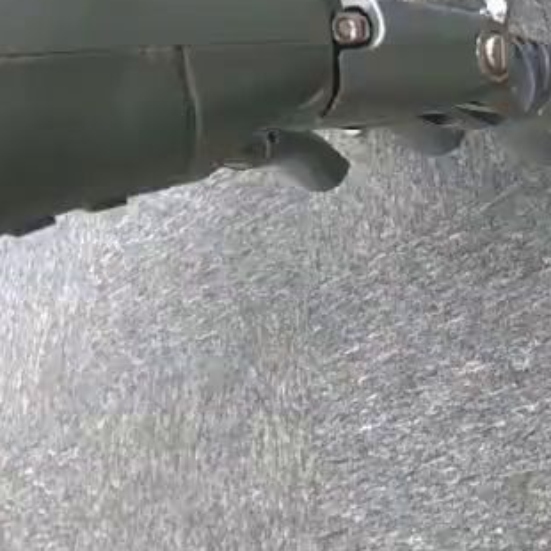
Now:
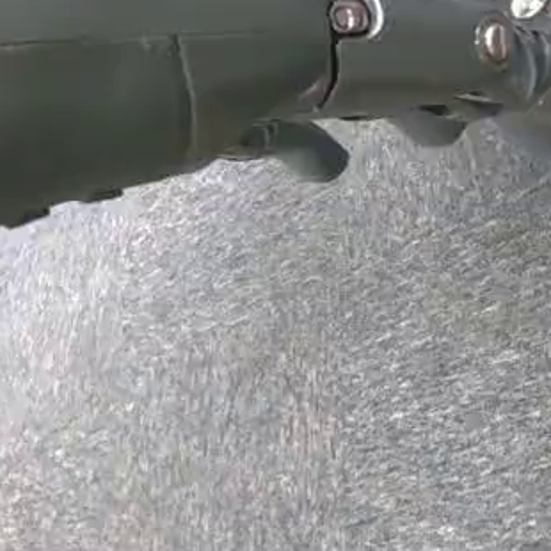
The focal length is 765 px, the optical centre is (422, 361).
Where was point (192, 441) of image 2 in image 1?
[164, 457]
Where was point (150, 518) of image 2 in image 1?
[122, 535]
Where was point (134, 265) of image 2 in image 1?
[103, 282]
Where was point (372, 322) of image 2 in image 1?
[340, 335]
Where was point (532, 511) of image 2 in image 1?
[498, 518]
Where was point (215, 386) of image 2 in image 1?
[186, 401]
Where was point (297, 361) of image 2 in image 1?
[267, 375]
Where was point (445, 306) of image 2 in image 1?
[411, 318]
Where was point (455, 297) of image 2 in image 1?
[421, 310]
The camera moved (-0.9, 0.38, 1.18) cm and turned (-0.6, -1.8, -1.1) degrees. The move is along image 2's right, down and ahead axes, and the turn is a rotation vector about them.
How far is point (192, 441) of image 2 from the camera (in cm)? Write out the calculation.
Match in image 1: (164, 457)
Lens distortion: small
Without the rotation = (164, 457) rotated by (0.6, 1.8, 1.1) degrees = (189, 443)
Disparity in x = 189 - 192 = -3 px, too small to triangulate
Depth ≈ 86.5 cm
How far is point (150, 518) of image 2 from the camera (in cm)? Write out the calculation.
Match in image 1: (122, 535)
Lens distortion: small
Without the rotation = (122, 535) rotated by (0.6, 1.8, 1.1) degrees = (147, 519)
Disparity in x = 147 - 150 = -3 px, too small to triangulate
Depth ≈ 87.3 cm
